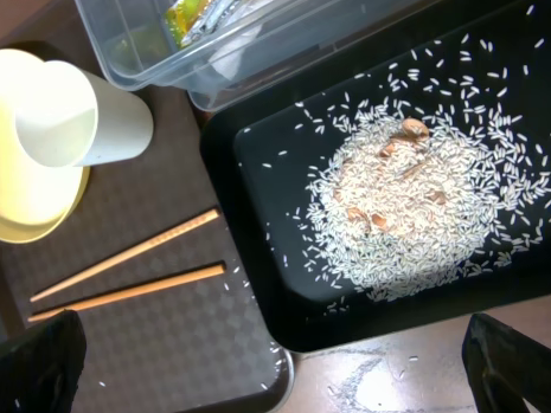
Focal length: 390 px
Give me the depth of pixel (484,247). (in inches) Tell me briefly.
About 10.6 inches from the camera.
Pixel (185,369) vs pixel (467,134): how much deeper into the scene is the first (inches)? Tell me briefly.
3.5 inches farther.
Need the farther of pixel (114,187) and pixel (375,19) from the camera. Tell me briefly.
Pixel (114,187) is more distant.
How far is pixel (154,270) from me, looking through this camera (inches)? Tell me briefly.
Somewhere near 13.9 inches.
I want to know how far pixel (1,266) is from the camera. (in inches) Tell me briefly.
The depth is 16.1 inches.
